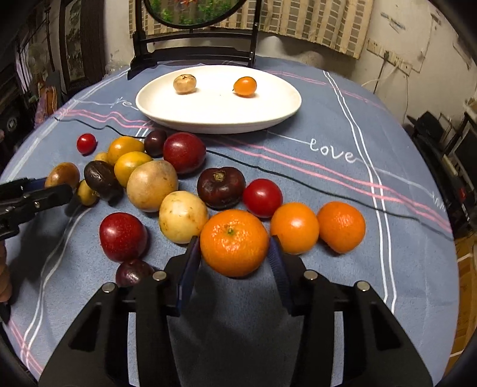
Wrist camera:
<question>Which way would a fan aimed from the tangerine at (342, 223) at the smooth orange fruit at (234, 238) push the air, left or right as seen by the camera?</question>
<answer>Left.</answer>
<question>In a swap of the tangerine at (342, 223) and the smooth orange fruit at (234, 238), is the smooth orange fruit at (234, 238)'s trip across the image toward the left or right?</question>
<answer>Right.</answer>
